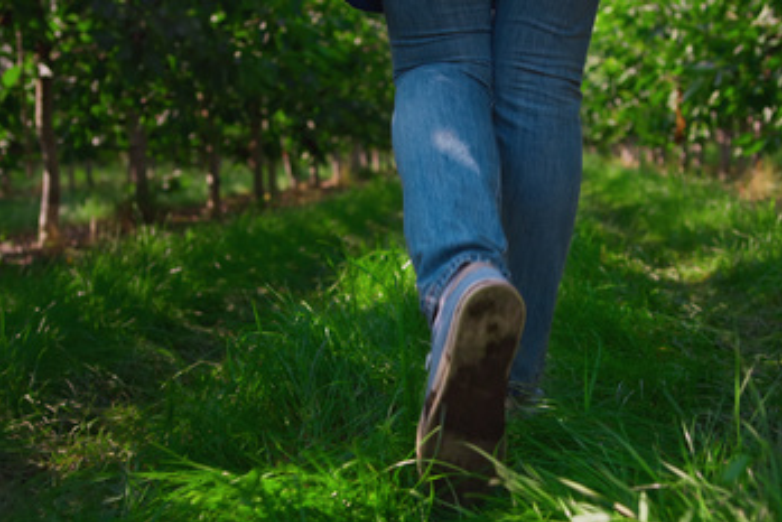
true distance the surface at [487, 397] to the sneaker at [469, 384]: 0.028 metres
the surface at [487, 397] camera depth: 0.989 metres
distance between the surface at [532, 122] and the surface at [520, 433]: 0.405 metres
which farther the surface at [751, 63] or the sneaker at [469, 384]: the surface at [751, 63]
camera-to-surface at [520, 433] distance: 1.181 metres
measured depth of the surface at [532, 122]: 1.165 metres
